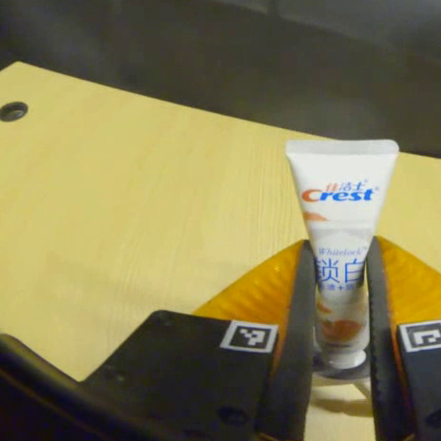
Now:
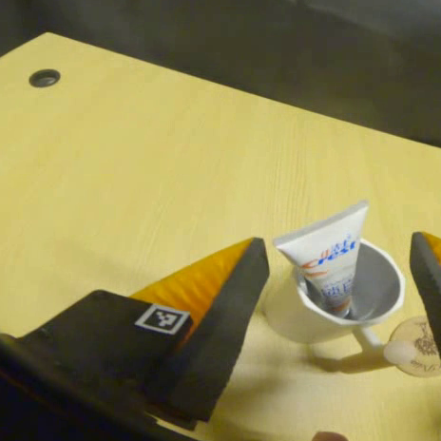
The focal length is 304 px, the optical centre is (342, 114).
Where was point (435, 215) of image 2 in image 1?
[435, 227]
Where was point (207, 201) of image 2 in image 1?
[187, 240]
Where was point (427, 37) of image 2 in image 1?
[413, 41]
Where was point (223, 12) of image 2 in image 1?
[192, 29]
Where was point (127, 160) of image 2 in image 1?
[100, 196]
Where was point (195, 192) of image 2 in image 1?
[173, 230]
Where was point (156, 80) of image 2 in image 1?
[128, 106]
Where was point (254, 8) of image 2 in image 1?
[224, 21]
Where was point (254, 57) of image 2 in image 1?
[229, 75]
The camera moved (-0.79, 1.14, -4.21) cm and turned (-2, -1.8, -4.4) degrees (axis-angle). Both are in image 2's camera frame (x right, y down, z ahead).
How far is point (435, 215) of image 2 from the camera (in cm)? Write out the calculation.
Match in image 1: (435, 227)
Lens distortion: too large to triangulate
Depth ~ 44.7 cm
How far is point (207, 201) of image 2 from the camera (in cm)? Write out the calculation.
Match in image 1: (187, 240)
Lens distortion: too large to triangulate
Depth ~ 31.2 cm
